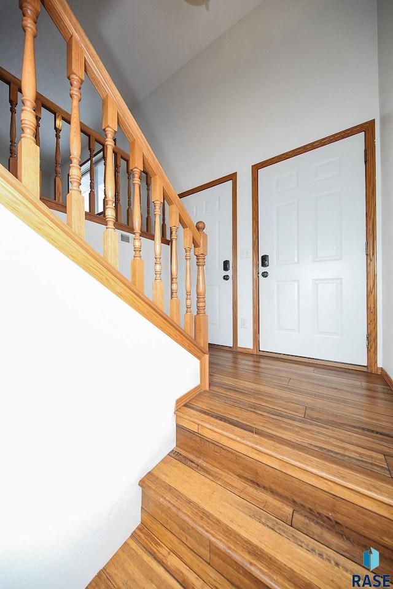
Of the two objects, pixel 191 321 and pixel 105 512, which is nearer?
pixel 105 512

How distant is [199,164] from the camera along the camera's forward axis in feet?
8.93

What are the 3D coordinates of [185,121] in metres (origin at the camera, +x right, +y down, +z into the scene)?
(-0.14, -2.18, 2.86)

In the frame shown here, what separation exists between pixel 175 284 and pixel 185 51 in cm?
320

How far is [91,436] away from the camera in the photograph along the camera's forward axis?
2.84ft

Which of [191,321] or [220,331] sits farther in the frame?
[220,331]

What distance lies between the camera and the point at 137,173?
3.68 ft

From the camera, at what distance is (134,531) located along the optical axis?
3.29 ft

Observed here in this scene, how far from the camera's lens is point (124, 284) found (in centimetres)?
99

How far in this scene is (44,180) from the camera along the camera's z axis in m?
5.26

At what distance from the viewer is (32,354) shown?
2.36 feet

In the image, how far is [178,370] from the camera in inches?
49.8

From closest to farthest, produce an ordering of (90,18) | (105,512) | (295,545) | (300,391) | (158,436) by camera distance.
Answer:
(295,545) → (105,512) → (158,436) → (300,391) → (90,18)

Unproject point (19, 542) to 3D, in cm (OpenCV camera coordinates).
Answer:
(-54, 75, 69)

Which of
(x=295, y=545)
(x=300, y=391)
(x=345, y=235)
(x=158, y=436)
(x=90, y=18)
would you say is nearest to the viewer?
(x=295, y=545)

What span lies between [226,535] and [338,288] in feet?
5.89

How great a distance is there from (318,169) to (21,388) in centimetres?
247

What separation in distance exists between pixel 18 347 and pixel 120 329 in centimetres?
36

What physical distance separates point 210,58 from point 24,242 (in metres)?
3.28

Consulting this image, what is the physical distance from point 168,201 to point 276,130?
1.64m

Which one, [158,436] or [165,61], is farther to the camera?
[165,61]

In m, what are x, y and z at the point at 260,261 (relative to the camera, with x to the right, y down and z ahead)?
(0.64, -0.33, 2.29)

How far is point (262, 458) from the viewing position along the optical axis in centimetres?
91
